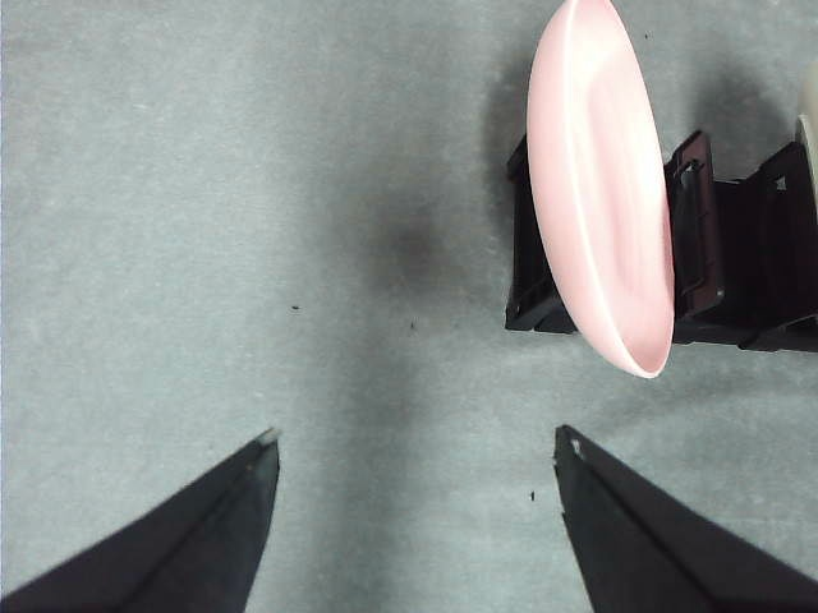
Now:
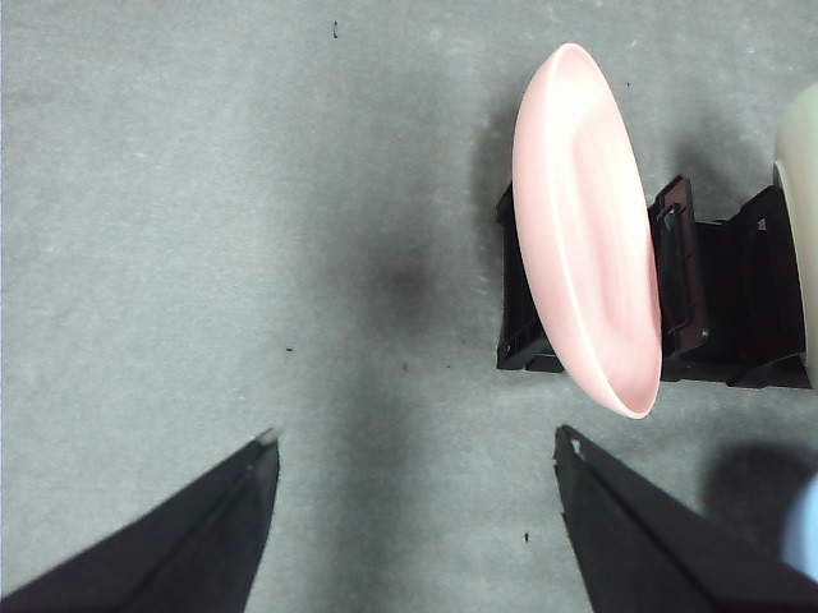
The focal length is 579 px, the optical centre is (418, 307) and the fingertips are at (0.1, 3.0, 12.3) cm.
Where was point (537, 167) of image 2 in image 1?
[552, 124]
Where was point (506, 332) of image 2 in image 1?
[516, 292]
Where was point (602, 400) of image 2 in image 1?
[613, 359]
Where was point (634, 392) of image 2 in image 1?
[646, 351]
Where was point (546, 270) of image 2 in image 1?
[559, 229]
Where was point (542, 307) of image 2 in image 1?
[555, 266]
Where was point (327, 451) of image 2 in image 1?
[334, 409]
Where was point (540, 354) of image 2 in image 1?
[550, 314]
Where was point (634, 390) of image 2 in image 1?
[646, 349]
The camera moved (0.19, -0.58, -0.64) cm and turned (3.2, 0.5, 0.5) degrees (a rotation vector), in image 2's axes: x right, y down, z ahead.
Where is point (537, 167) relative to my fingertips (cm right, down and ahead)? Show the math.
Match in image 1: (552, 124)
Lens distortion: small
Corrected for the turn = (552, 124) rotated by (-3.2, -0.5, -0.5) degrees = (543, 158)
Disparity in y = 158 - 167 = -9 px, too small to triangulate
Depth ≈ 24.7 cm
Right of the camera = (x - centre x) × depth / focal length = (537 - 418) × 24.7 / 579 = 5.1 cm
Down from the camera = (y - centre y) × depth / focal length = (167 - 307) × 24.7 / 579 = -6.0 cm
Offset = (right, down, depth) - fingertips = (5.1, -6.0, 24.7) - (0.1, 3.0, 12.3) = (5.0, -9.0, 12.4) cm
Between the fingers? no
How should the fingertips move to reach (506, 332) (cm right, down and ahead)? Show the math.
Match in image 1: (516, 292)
Lens distortion: small
Corrected for the turn = (516, 292) rotated by (-3.2, -0.5, -0.5) degrees = (511, 324)
Disparity in y = 324 - 332 = -8 px, too small to triangulate
Depth ≈ 38.0 cm
Right of the camera = (x - centre x) × depth / focal length = (506 - 418) × 38.0 / 579 = 5.8 cm
Down from the camera = (y - centre y) × depth / focal length = (332 - 307) × 38.0 / 579 = 1.6 cm
Offset = (right, down, depth) - fingertips = (5.8, 1.6, 38.0) - (0.1, 3.0, 12.3) = (5.7, -1.4, 25.7) cm
Between the fingers? no
